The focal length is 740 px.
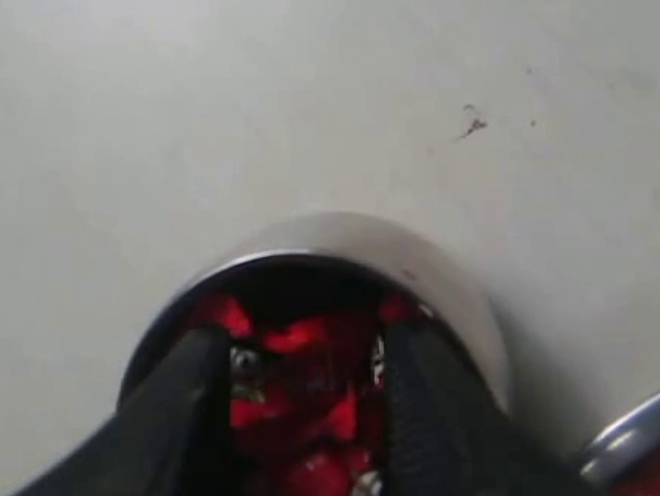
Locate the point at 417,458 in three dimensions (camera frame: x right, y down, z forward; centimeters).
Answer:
(1.1, 2.6, 9.7)

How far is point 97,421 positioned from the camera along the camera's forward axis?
21.9 cm

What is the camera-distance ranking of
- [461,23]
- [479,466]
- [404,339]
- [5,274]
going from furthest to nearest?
[5,274]
[461,23]
[404,339]
[479,466]

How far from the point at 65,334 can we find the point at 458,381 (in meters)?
0.153

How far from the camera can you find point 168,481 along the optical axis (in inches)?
2.98

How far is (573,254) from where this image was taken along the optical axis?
194 mm

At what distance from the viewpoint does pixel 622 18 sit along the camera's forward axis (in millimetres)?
187

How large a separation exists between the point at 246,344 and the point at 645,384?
0.366 feet

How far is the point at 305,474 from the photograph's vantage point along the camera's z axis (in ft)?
0.429

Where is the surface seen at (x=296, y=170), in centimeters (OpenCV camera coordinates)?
(-0.9, -2.1, 20.4)

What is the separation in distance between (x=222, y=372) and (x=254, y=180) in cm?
10.5

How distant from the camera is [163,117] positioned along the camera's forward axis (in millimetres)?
209

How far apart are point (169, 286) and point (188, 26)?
74 mm

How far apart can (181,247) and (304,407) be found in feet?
0.297

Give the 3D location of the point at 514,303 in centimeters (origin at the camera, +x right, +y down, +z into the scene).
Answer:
(4.8, 1.4, 19.7)

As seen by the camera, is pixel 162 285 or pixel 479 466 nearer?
pixel 479 466

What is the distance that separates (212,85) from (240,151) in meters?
0.021

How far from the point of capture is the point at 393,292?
0.420ft

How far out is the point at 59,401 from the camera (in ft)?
0.725

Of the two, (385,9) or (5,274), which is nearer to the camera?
(385,9)

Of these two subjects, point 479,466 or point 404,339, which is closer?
point 479,466

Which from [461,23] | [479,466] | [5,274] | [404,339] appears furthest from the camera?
[5,274]

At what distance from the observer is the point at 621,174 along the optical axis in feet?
0.624
